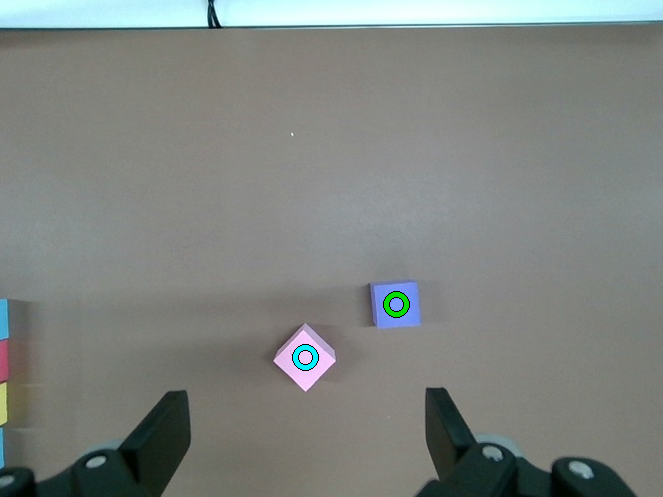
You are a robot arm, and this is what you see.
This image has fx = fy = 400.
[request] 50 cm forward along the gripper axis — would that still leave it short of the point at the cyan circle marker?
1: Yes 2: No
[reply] 2
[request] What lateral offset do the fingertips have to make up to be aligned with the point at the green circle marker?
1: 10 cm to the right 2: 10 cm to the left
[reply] 1
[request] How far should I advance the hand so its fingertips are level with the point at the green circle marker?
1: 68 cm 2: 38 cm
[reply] 2
